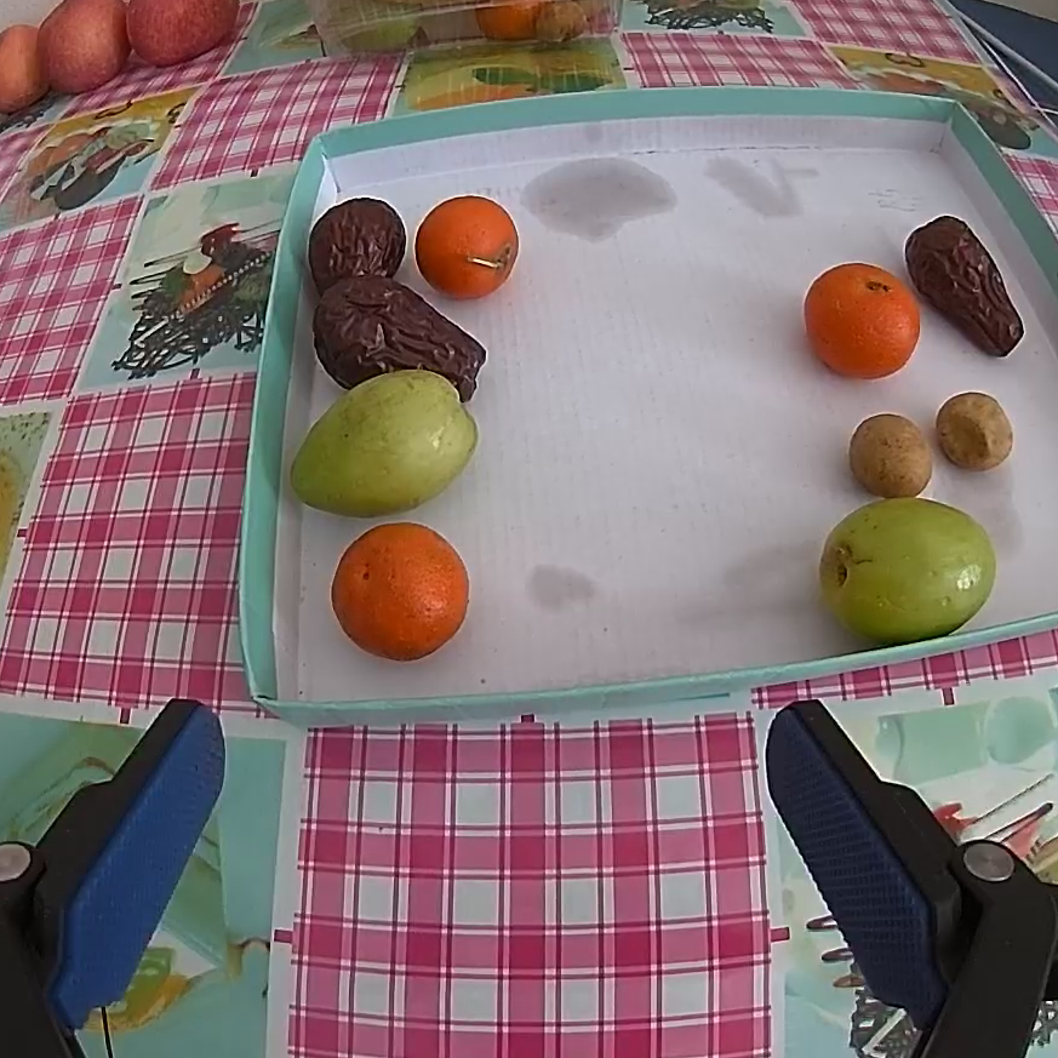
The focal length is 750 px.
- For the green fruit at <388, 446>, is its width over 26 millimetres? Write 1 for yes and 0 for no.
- 1
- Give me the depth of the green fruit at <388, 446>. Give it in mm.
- The distance from the camera to the green fruit at <388, 446> is 193 millimetres.
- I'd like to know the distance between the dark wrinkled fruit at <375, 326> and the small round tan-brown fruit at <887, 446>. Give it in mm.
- Between the dark wrinkled fruit at <375, 326> and the small round tan-brown fruit at <887, 446>, the distance is 155 millimetres.
